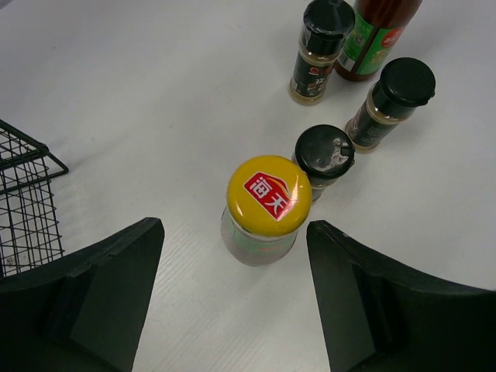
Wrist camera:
<question>Want to know: the black-capped jar at [405, 87] or the yellow-capped bottle at [269, 190], nearer the gripper tips?</question>
<answer>The yellow-capped bottle</answer>
<question>Exercise: find the lateral displacement from the fingertips to the black cap at [328, 18].</question>
<answer>2.7 inches right</answer>
<question>distance from camera to the black cap at [328, 18]?</question>
<answer>Around 9.2 inches</answer>
